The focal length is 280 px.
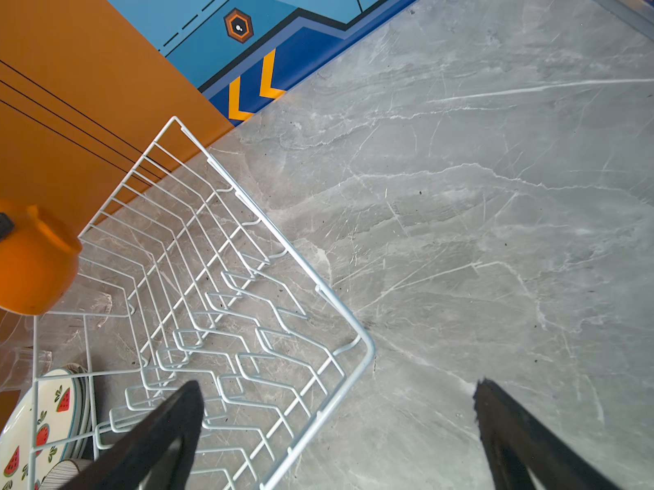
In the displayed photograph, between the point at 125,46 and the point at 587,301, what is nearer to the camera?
the point at 587,301

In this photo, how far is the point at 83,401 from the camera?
1.407 ft

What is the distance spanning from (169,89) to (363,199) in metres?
0.441

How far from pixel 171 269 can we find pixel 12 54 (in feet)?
1.281

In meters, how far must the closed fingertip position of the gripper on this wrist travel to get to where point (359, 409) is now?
0.193

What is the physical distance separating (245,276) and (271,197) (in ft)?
0.392

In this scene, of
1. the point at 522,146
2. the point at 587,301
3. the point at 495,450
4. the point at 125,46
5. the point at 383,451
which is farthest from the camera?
the point at 125,46

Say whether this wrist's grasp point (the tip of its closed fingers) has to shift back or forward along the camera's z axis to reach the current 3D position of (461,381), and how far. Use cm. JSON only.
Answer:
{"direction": "forward", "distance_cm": 13.2}

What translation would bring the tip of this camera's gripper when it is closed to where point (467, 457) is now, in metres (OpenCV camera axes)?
(0.105, 0.103, 0.114)

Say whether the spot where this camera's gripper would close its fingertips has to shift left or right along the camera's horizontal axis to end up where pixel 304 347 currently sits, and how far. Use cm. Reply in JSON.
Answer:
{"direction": "left", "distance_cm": 2.8}

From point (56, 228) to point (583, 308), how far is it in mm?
457

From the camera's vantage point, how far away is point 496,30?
330mm

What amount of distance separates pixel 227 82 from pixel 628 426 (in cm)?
65.7

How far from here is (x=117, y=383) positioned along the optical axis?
17.77 inches

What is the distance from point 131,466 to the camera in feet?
0.221

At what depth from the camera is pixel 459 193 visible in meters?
0.282

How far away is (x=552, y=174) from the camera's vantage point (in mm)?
245

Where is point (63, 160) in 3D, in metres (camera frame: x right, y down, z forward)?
(-0.558, -0.169, 0.604)

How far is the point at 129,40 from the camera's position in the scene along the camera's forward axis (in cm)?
44.8

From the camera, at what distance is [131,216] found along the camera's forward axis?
64.6 centimetres

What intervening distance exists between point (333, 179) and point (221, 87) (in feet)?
1.076

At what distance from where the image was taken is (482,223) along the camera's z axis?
26.1 centimetres

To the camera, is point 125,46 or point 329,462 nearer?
point 329,462

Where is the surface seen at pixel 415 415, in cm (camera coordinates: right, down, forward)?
(7.6, 13.7, 23.6)

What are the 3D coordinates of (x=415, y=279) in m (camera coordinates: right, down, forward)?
(0.089, 0.032, 0.275)

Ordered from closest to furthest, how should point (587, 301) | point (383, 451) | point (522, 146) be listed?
1. point (587, 301)
2. point (383, 451)
3. point (522, 146)
